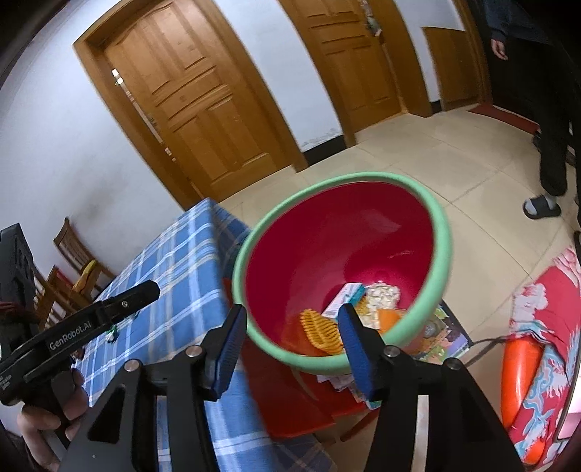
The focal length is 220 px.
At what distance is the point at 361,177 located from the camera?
26.7 centimetres

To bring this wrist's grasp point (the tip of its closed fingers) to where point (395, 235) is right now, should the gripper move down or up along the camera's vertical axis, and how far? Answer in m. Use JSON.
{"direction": "up", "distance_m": 0.062}

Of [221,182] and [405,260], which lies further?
[221,182]

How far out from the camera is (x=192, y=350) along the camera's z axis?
7.4cm

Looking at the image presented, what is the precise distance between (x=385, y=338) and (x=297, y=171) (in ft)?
5.293

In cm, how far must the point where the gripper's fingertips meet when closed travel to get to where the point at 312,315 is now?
23.1

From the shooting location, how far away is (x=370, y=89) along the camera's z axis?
1516mm

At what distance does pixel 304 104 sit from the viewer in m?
1.282

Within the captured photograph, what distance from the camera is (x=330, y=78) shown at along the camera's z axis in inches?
46.63

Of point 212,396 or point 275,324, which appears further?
point 275,324

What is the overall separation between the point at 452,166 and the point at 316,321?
125.4 cm

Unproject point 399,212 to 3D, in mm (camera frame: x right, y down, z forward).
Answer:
(138, -51, 258)

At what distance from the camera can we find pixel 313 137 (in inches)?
57.61

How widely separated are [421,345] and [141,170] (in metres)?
1.780

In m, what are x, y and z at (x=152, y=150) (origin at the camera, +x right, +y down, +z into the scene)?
(-0.981, -0.724, 1.232)

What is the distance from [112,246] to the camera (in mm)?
1508

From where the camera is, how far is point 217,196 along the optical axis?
71.18 inches

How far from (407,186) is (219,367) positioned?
9.21 inches

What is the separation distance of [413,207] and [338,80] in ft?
5.917

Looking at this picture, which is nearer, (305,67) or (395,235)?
(395,235)

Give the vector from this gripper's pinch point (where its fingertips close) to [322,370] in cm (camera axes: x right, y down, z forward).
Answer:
(2.5, 6.0, 3.4)

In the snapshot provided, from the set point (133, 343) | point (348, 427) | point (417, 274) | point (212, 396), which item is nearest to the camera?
point (212, 396)

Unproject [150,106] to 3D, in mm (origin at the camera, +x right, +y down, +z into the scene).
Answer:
(-1073, -1117, 1178)

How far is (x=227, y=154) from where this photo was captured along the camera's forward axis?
1607 millimetres

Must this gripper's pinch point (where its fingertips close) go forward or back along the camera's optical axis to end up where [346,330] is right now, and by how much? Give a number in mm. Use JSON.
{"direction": "back", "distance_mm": 26}

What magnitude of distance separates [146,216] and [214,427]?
5.875 feet

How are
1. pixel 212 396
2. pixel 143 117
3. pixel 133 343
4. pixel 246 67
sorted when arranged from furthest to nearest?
pixel 143 117, pixel 246 67, pixel 133 343, pixel 212 396
